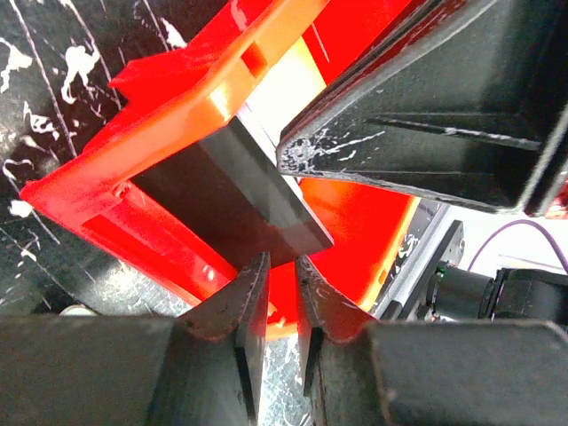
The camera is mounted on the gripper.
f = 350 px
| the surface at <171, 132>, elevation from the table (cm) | 6.6 |
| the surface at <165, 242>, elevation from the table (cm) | 3.5 |
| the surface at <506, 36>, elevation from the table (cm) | 12.3 |
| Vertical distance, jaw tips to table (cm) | 5.0 |
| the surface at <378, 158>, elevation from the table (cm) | 9.2 |
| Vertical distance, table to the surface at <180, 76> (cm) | 4.9 |
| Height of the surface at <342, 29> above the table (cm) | 2.3 |
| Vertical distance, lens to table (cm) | 14.7 |
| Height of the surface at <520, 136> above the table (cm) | 12.7 |
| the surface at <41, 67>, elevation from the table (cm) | 0.0 |
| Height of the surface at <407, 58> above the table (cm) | 10.4 |
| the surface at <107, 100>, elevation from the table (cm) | 0.0 |
